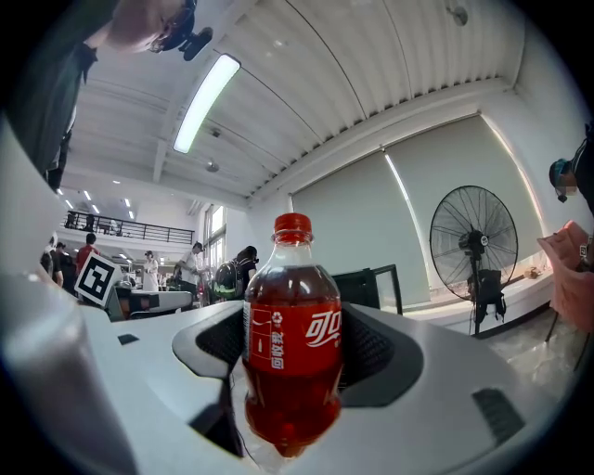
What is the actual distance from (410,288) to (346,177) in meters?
1.781

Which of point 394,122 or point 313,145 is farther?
point 313,145

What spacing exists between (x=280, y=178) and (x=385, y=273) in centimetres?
233.2

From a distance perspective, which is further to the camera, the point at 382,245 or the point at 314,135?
the point at 314,135

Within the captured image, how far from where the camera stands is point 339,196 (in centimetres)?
207.0

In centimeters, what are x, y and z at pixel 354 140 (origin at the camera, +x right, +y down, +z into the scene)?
(84.4, -140.5, 173.1)

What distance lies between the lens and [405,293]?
1.375 m

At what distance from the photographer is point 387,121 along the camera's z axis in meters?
1.374

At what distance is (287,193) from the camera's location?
2.676 meters

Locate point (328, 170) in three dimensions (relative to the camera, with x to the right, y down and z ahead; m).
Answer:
(0.516, -1.078, 2.124)

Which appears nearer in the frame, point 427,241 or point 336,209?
point 427,241

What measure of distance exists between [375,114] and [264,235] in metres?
2.780

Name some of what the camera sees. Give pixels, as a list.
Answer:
- bottle (291, 348)

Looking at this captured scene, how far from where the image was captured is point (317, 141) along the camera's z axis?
1951 millimetres

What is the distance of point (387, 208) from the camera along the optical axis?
161.6 cm

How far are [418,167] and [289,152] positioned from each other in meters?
1.916

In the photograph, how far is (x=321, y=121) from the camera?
1591 millimetres

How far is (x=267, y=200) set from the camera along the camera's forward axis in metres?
2.857
